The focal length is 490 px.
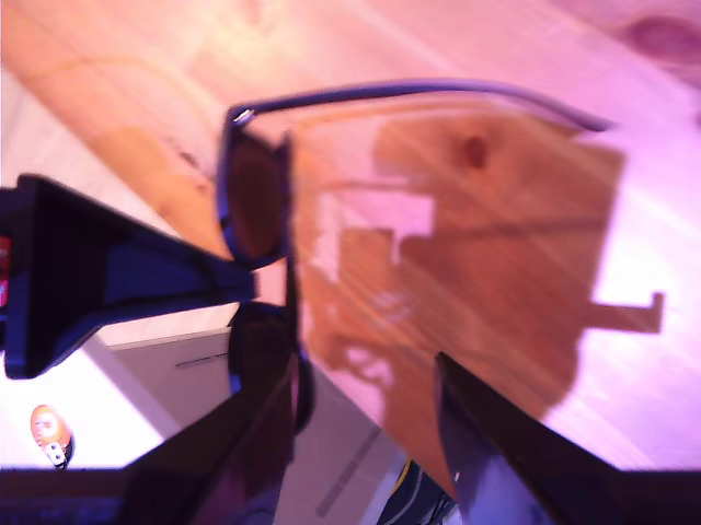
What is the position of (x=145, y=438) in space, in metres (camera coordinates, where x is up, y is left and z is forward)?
(-0.118, 0.145, 0.339)

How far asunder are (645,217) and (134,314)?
21.8 centimetres

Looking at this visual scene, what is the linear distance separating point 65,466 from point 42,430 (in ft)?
0.103

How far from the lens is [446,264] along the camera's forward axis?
26.2 centimetres

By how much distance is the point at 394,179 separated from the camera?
0.269 metres

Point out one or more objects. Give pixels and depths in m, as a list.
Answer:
- sunglasses [254, 201]: 0.201 m

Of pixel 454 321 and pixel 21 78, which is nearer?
pixel 454 321

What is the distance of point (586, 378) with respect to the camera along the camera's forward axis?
24.0cm

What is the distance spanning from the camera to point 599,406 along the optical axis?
0.239 metres

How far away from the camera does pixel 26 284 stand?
0.458 ft

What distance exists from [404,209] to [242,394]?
181 mm

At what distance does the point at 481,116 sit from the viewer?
251 millimetres

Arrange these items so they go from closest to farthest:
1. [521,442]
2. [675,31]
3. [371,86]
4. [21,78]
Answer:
[521,442]
[675,31]
[371,86]
[21,78]

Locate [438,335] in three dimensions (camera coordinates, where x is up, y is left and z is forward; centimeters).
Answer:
(-3.8, -4.3, 26.5)

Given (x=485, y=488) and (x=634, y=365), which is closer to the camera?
(x=485, y=488)

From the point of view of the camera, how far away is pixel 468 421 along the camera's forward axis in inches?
3.95

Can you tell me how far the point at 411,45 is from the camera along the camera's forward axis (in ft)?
0.860

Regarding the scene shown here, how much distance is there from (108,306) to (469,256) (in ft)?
0.554
